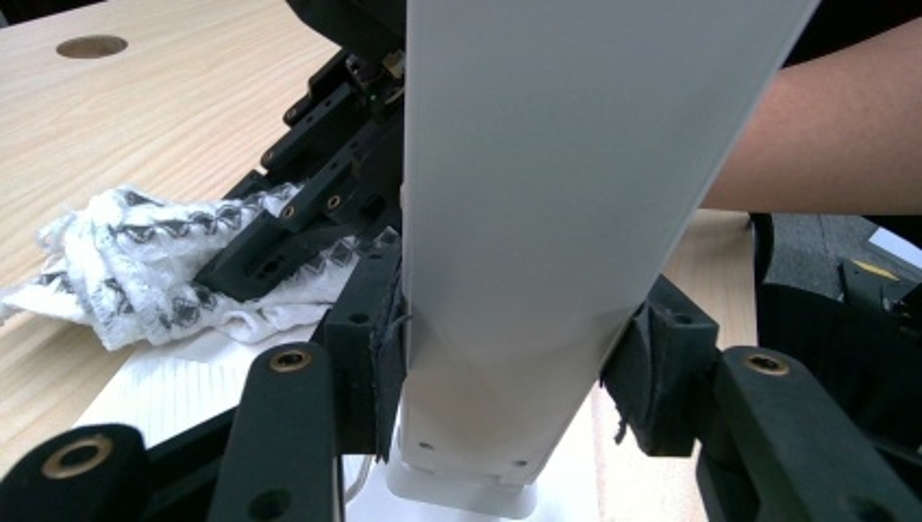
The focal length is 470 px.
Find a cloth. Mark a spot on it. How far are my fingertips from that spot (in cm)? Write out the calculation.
Where the fingertips would meet: pixel (501, 292), depth ~ 11.4 cm
Cloth: pixel (129, 246), depth ~ 15.3 cm
Forward = object depth - fingertip depth = 15.3 - 11.4 = 3.9 cm
Right of the fingertips ~ -11.8 cm
Down from the fingertips ~ -1.2 cm
Straight-line distance = sqrt(forward**2 + right**2 + down**2) = sqrt(3.9**2 + (-11.8)**2 + (-1.2)**2) = 12.5 cm
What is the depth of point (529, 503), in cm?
14.2
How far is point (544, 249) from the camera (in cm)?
7.2
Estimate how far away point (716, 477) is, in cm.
6.9
